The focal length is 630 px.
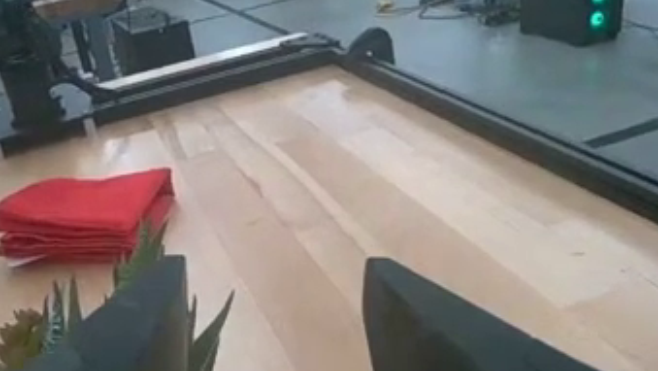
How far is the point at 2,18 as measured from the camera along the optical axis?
0.62 m

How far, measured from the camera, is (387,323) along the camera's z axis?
9.3cm

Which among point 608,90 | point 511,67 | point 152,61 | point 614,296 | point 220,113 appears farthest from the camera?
point 511,67

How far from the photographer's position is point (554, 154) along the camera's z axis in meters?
0.52

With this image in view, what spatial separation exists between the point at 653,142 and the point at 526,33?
58.87 inches

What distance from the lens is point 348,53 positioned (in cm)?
82.0

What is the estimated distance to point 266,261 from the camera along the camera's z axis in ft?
1.45

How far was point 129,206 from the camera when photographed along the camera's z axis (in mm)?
471

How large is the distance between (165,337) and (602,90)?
3163 mm

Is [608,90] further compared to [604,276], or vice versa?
[608,90]

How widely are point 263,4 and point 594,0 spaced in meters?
1.95

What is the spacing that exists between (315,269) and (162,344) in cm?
35.4

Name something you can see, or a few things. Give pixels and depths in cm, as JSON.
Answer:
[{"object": "table", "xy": [272, 366], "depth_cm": 34.6}]

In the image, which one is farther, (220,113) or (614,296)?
(220,113)

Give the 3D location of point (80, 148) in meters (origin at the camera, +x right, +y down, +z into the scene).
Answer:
(-0.282, -0.042, 0.679)

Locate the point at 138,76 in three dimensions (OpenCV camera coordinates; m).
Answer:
(-0.264, -0.151, 0.841)

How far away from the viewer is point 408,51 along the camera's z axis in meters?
3.81

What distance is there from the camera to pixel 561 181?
1.649 feet
